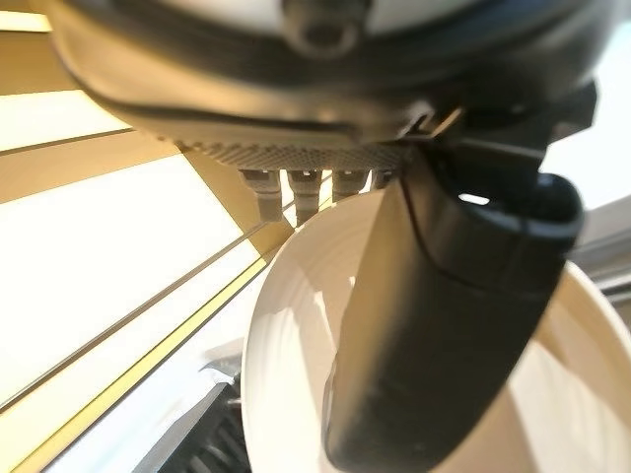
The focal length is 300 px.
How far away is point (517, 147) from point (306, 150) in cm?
4.1

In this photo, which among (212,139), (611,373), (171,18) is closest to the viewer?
(171,18)

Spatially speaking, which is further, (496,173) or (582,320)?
(582,320)

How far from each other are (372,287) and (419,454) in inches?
1.95

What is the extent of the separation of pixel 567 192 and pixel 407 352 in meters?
0.04

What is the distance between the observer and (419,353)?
61 millimetres

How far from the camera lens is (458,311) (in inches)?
2.16

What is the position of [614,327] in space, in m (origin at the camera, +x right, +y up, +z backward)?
(0.109, -0.030, -0.113)

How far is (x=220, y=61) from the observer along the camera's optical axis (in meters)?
0.04

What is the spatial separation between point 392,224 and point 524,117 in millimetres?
28

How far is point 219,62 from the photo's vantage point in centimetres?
4.5

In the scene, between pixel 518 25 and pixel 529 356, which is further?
pixel 529 356

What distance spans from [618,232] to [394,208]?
0.15m

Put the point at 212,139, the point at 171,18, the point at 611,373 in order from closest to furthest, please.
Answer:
the point at 171,18 < the point at 212,139 < the point at 611,373

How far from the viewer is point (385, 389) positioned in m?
0.07

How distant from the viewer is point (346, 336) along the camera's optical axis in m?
0.08

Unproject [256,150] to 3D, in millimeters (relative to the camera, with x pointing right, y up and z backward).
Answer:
(-17, 23, -70)

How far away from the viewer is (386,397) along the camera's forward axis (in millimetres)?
70

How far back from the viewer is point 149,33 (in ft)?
0.14

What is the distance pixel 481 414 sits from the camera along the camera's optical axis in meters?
0.07

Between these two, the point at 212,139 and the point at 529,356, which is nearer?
the point at 212,139

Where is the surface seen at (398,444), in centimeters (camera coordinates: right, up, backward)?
(1.8, -5.2, -7.9)
